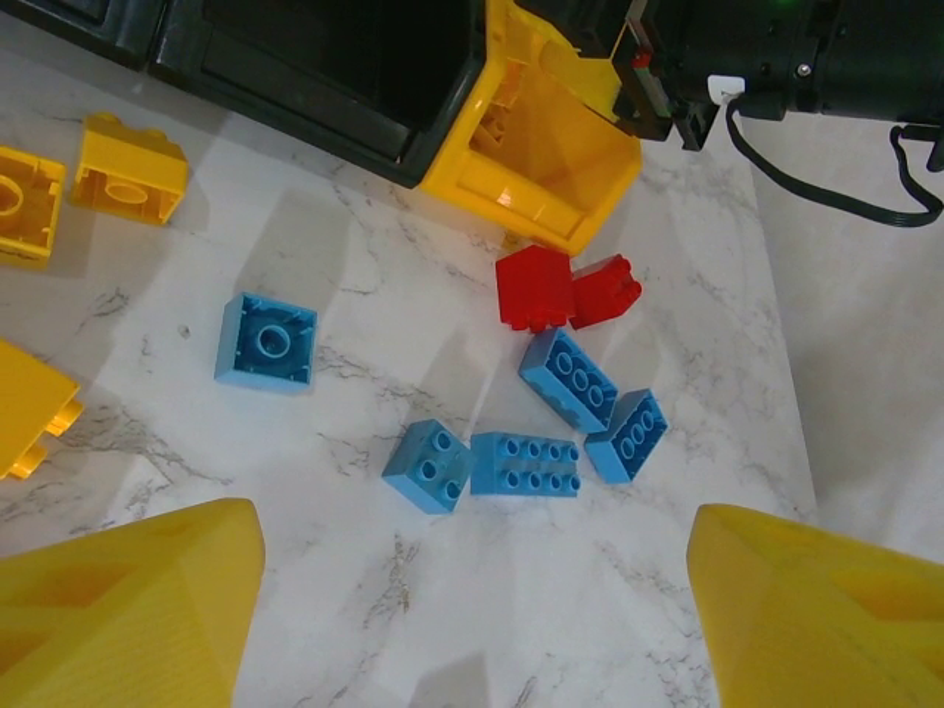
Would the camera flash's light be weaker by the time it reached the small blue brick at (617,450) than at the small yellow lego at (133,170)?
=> yes
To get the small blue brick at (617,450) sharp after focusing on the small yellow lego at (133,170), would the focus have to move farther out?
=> yes
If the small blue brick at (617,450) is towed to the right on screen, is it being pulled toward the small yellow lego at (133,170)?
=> no
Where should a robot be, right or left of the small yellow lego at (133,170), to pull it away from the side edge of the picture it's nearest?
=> right
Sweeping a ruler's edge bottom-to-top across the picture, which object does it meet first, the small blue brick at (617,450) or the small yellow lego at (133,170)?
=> the small blue brick
